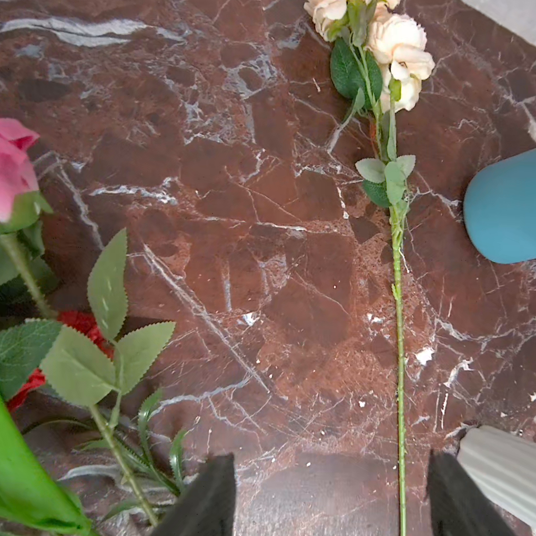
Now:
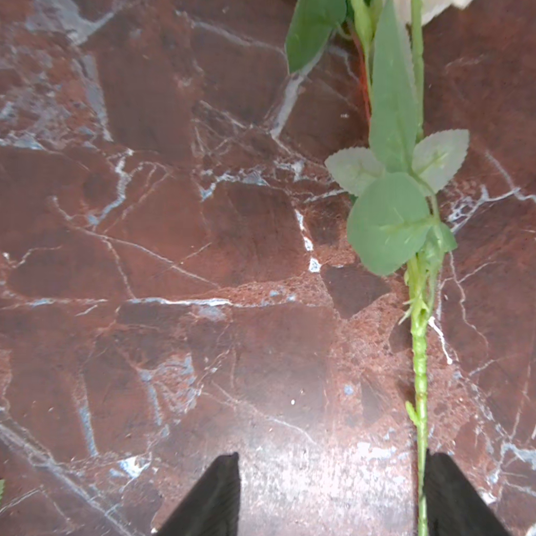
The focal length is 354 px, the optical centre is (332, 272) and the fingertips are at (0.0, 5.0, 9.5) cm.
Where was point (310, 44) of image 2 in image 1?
[346, 114]
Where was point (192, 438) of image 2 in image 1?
[283, 304]
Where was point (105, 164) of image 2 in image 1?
[251, 154]
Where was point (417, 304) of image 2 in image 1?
[397, 230]
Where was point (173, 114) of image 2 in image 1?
[284, 136]
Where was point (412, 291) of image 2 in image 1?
[394, 227]
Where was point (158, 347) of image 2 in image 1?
[269, 250]
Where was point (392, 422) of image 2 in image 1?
[383, 302]
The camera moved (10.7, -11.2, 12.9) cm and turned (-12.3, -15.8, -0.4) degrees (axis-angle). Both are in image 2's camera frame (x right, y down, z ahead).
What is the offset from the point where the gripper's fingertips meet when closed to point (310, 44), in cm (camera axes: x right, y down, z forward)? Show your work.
In image 1: (346, 114)
Lens distortion: small
Corrected for the turn = (346, 114) rotated by (12.3, 15.8, 0.4) degrees = (459, -1)
Disparity in x = 459 - 310 = 149 px
Pixels from centre = 459 - 332 = 127 px
Depth = (focal length · move right - pixels from centre · move ahead) / disparity = (354 · 10.7 - 127 · 12.9) / 149 = (3787.8 - 1638.3) / 149 = 2149.5 / 149 = 14.4 cm
Right of the camera ≈ -0.9 cm
Down from the camera ≈ -8.7 cm
From the fingertips = (right, down, depth) - fingertips = (-0.9, -8.7, 14.4) - (0.0, 5.0, 9.5) = (-0.9, -13.7, 4.9) cm
Is that point where the fingertips would close? no
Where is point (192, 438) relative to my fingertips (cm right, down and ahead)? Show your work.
In image 1: (283, 304)
Lens distortion: small
Corrected for the turn = (283, 304) rotated by (12.3, 15.8, 0.4) degrees = (382, 227)
Disparity in y = 227 - 438 = -211 px
Pixels from centre = 227 - 272 = -45 px
Depth = (focal length · move down - pixels from centre · move ahead) / disparity = (354 · (-11.2) - (-45) · 12.9) / (-211) = (-3964.8 - (-580.5)) / (-211) = -3384.3 / (-211) = 16.0 cm
Right of the camera ≈ -6.3 cm
Down from the camera ≈ 7.0 cm
From the fingertips = (right, down, depth) - fingertips = (-6.3, 7.0, 16.0) - (0.0, 5.0, 9.5) = (-6.3, 2.0, 6.5) cm
Is that point where the fingertips would close? no
